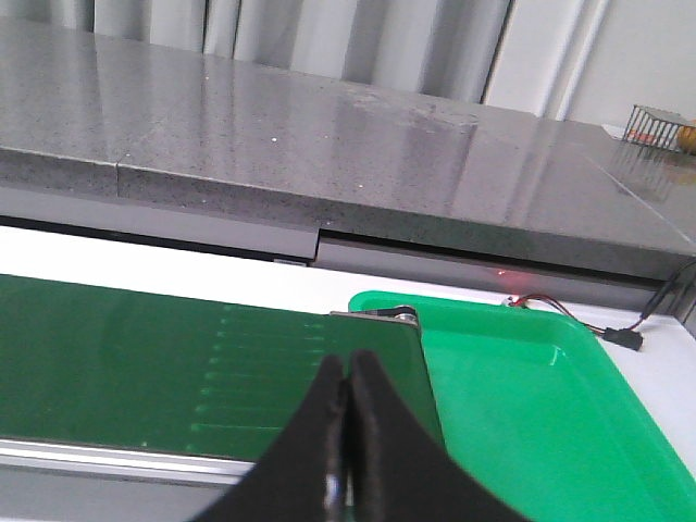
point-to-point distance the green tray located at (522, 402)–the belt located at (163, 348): 32.2 cm.
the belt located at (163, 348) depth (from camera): 37.3 cm.
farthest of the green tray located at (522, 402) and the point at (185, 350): The green tray located at (522, 402).
